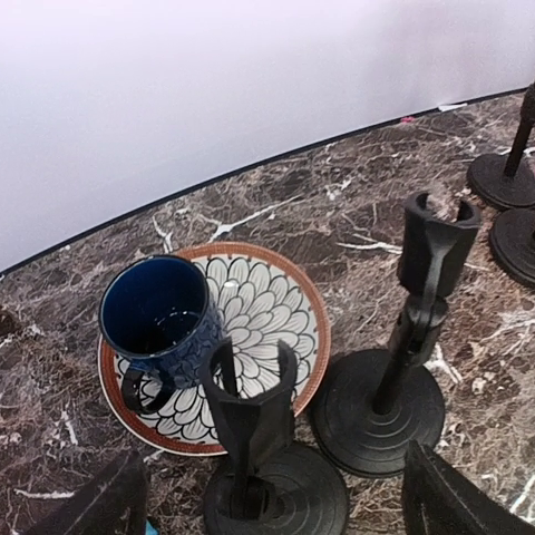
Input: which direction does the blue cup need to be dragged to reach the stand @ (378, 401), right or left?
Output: right
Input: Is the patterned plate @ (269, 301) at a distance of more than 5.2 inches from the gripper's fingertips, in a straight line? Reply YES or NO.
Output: YES
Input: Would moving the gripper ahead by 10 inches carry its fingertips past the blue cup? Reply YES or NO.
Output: YES
